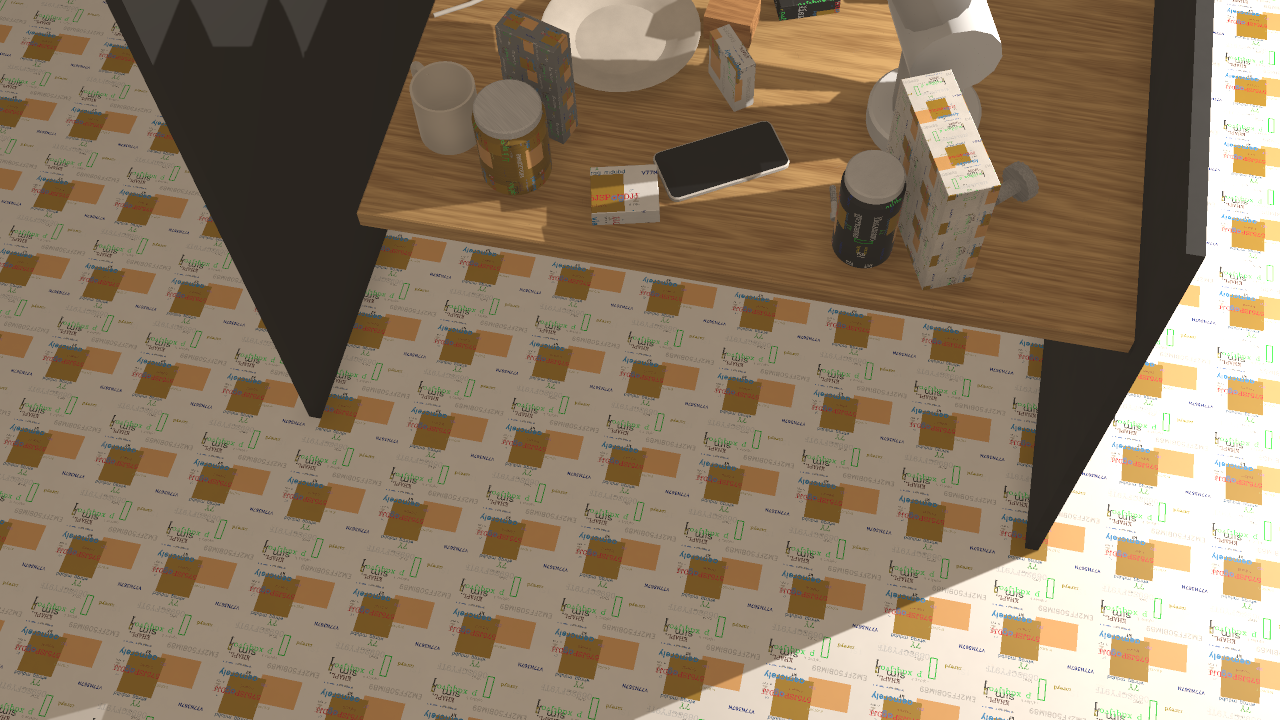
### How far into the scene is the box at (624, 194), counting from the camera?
1.79 m, roughly.

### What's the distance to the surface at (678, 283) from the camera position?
The depth is 2.49 m.

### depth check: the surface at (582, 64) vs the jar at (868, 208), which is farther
Farther: the surface at (582, 64)

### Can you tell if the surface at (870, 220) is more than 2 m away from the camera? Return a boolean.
False

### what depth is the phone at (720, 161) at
Somewhere near 1.83 m.

